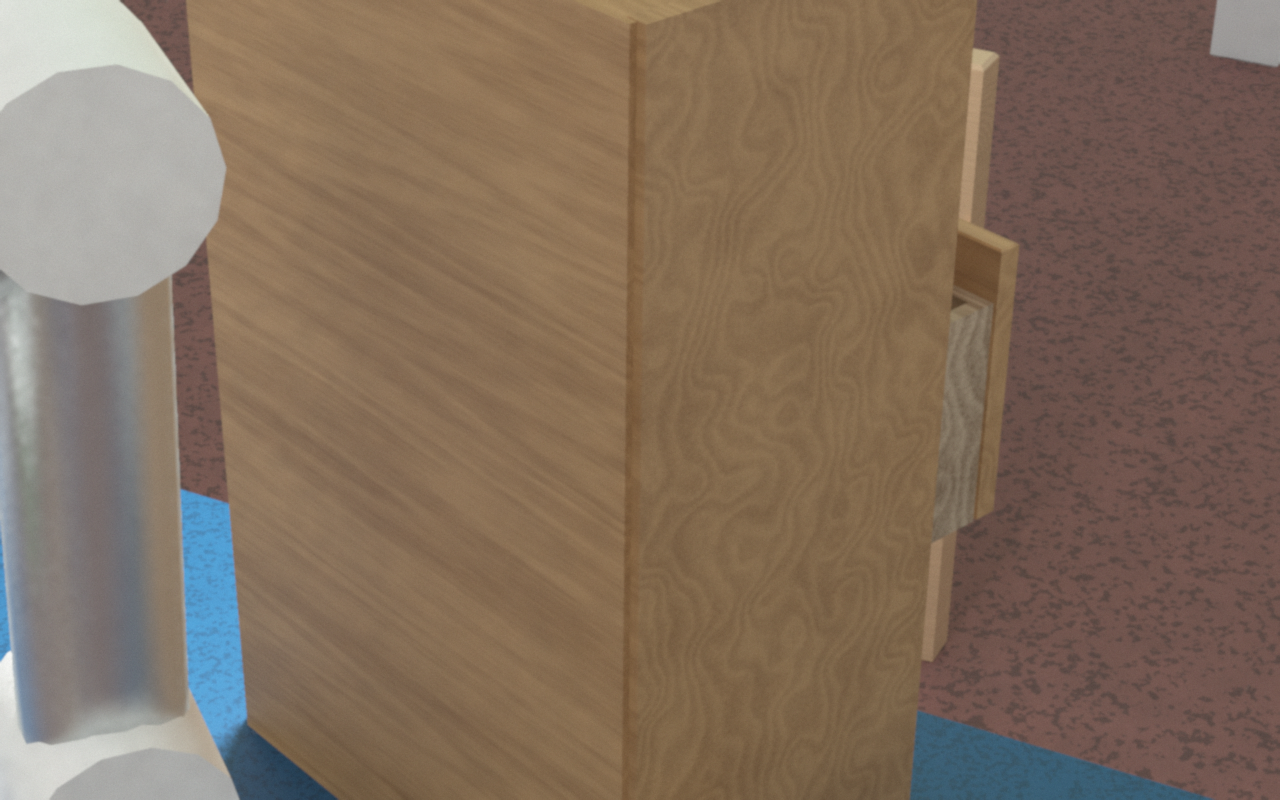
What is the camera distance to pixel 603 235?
36.34 inches

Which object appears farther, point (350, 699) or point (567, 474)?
point (350, 699)

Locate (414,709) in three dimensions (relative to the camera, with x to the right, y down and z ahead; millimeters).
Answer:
(-106, 145, 1157)

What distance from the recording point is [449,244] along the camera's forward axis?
1.004m

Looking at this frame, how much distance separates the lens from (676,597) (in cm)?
100.8

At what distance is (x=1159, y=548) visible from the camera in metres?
2.764

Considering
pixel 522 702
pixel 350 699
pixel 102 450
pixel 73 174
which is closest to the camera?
pixel 73 174

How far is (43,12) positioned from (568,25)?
19.8cm

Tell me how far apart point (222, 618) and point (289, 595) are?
0.183 meters

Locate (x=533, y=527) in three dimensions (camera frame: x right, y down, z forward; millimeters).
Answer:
(-44, 53, 1026)

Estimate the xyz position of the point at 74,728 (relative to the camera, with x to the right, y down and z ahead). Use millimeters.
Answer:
(-236, 137, 1026)

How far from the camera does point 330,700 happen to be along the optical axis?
3.999 ft

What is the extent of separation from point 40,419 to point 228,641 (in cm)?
42.9

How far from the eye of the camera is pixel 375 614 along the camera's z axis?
1.155 m

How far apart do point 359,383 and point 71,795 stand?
0.715 ft

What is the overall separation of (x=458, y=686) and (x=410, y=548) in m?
0.067

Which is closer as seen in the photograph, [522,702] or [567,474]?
[567,474]

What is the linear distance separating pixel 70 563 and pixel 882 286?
0.350 metres

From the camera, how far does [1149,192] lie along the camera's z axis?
358.2 cm

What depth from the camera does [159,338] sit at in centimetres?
96.4

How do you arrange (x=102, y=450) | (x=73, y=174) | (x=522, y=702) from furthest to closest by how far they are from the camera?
(x=522, y=702) > (x=102, y=450) > (x=73, y=174)

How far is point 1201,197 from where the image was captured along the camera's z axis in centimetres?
356.9

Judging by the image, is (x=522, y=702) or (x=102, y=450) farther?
(x=522, y=702)
